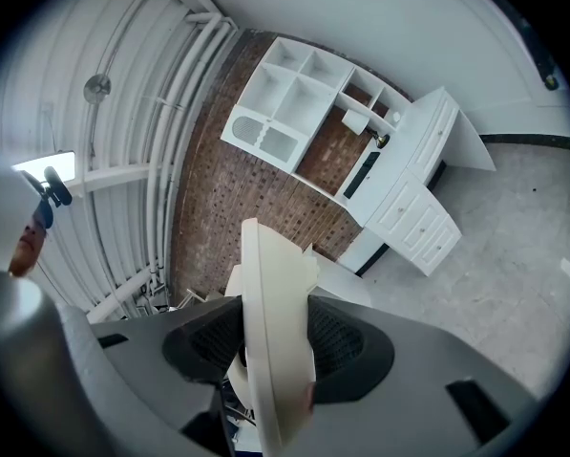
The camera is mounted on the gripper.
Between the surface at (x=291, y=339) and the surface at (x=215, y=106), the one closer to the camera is the surface at (x=291, y=339).
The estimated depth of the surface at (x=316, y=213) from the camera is 145.6 centimetres.
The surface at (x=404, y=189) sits 63.2 centimetres from the camera.
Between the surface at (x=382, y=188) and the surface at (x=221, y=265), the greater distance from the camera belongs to the surface at (x=221, y=265).
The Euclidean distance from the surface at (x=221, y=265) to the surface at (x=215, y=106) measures 200.3 centimetres.
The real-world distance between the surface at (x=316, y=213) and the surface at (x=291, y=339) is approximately 142.7 centimetres.
